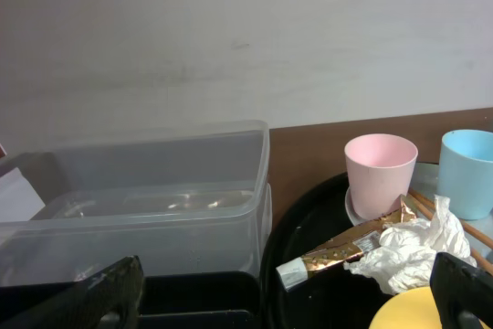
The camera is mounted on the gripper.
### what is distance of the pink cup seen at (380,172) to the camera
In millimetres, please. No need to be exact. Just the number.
301

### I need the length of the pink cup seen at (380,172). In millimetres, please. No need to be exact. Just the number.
96

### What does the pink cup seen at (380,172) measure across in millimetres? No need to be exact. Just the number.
66

